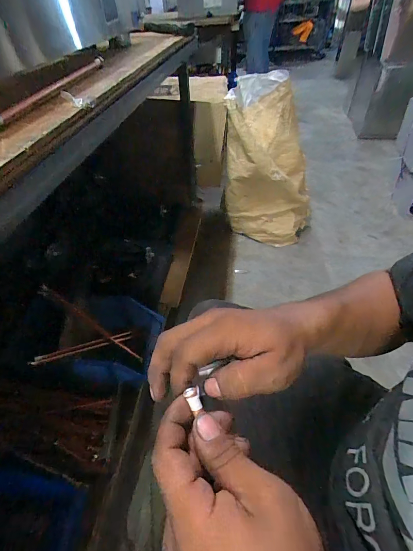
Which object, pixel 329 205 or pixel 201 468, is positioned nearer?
pixel 201 468

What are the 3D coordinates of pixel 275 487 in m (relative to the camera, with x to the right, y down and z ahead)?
(0.039, 0.120, 0.168)

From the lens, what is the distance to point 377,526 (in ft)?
0.83

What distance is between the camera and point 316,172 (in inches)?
70.81

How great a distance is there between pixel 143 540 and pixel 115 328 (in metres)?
0.50

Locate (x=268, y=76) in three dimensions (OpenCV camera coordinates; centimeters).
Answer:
(24.2, -78.1, 113.0)

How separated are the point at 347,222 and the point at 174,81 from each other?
1.07 metres

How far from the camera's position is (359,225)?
4.873 ft

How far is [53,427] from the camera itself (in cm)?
56.8

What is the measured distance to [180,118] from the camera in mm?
999

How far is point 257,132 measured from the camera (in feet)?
3.94

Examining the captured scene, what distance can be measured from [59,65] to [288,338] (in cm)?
55.2

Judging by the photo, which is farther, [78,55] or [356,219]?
[356,219]

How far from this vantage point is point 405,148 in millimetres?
1438

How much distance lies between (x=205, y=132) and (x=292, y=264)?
2.159 ft

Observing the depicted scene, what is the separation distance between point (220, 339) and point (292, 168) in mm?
1240

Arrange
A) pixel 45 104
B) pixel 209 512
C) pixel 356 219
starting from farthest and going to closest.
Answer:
pixel 356 219, pixel 45 104, pixel 209 512

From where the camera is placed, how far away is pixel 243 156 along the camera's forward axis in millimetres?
1144

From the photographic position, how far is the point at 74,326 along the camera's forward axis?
721 mm

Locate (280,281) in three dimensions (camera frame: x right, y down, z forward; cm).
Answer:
(30.4, 2.5, 121.2)

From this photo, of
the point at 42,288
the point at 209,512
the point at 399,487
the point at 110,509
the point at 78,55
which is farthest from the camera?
the point at 42,288

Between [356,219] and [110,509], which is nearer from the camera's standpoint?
[110,509]

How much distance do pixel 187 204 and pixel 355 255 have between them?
78.6 cm
